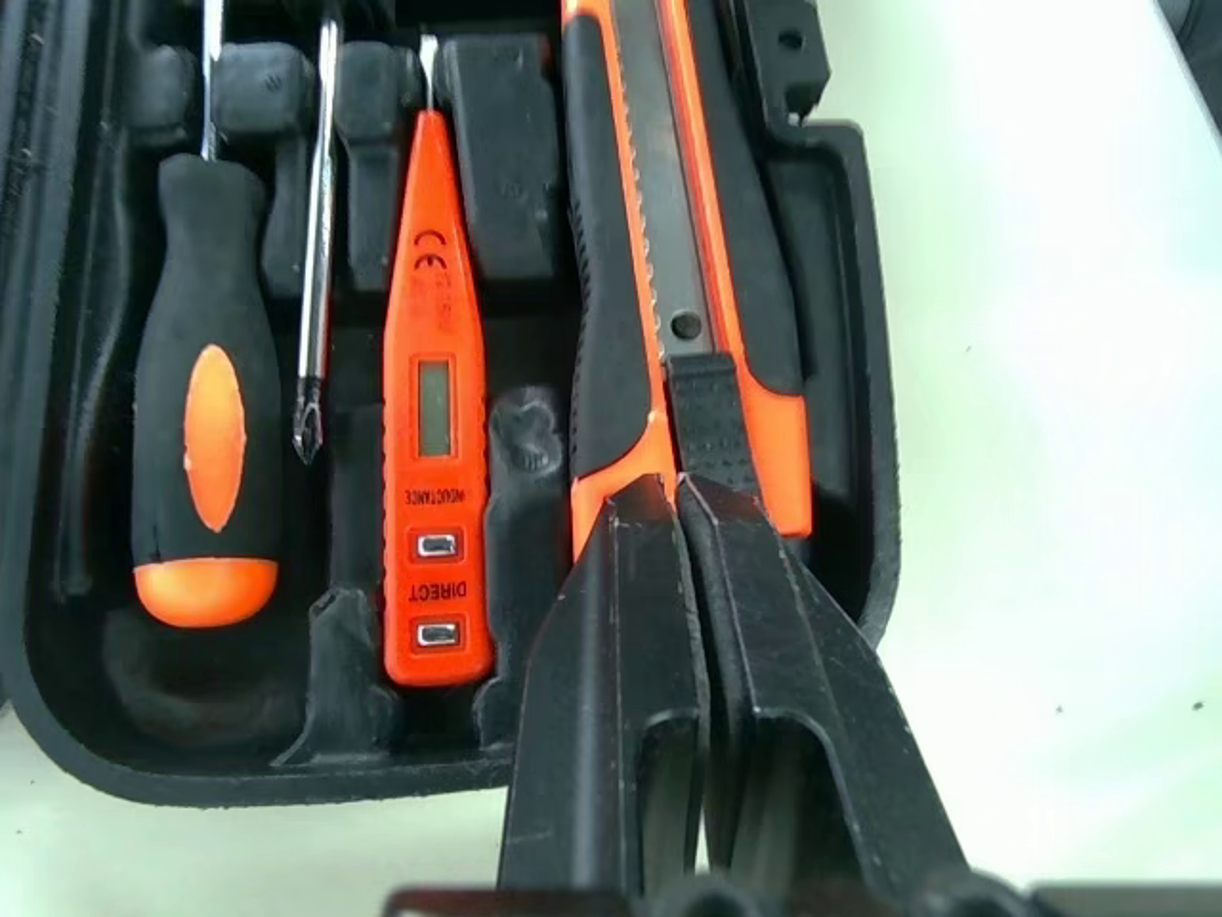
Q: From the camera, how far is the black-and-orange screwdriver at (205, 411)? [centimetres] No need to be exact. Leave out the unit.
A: 12
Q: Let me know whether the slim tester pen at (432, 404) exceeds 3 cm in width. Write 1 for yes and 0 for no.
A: 0
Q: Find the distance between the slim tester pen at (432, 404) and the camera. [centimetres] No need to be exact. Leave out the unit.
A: 13
